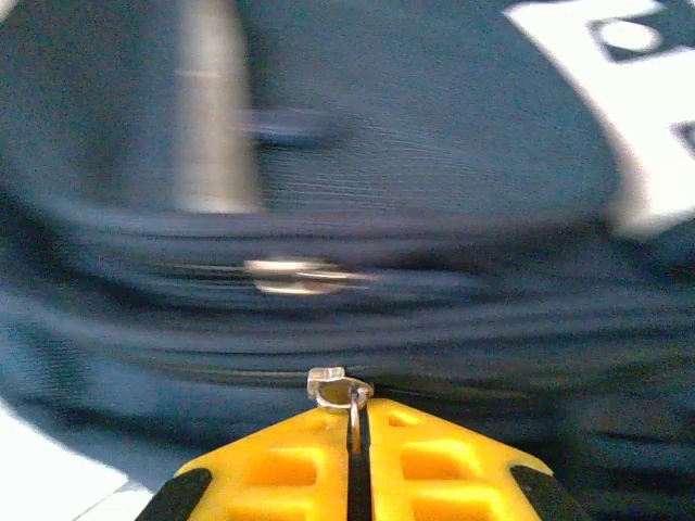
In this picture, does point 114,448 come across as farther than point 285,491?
Yes

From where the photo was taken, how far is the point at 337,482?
6.1 cm

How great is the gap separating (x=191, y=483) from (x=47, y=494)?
175mm

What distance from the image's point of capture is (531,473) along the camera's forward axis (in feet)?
0.199

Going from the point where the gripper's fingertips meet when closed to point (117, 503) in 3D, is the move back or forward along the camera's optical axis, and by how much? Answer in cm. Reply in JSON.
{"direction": "forward", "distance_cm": 8.4}

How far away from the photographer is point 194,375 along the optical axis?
0.364 feet

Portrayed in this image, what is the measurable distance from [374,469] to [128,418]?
7.9cm

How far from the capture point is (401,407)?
0.275ft

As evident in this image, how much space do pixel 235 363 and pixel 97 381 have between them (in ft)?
0.129

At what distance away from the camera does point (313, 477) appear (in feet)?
0.223

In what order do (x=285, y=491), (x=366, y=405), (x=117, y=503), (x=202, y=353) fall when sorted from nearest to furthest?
(x=285, y=491)
(x=366, y=405)
(x=202, y=353)
(x=117, y=503)

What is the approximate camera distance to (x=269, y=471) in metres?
0.071

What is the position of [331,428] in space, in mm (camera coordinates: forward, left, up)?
(76, 3, -29)

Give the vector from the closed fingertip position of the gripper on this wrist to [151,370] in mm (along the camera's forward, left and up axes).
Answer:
(19, 53, 7)

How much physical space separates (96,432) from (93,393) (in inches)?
0.39

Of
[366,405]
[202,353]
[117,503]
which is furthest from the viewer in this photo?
[117,503]

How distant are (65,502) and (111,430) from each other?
107 millimetres

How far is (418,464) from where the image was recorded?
0.232ft

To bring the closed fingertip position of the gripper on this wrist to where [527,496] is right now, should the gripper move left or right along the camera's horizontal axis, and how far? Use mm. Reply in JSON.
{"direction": "right", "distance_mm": 22}

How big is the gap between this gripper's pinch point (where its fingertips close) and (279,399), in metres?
0.025

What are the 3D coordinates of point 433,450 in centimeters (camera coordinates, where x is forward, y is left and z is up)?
(7.1, -1.4, -3.1)

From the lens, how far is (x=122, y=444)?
110 mm

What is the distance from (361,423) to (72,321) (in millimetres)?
84

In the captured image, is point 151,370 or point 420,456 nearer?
point 420,456

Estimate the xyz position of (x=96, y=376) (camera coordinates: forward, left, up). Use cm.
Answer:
(11.4, 6.7, -3.0)

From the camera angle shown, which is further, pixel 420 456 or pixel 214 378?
pixel 214 378

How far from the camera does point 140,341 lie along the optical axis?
110 millimetres
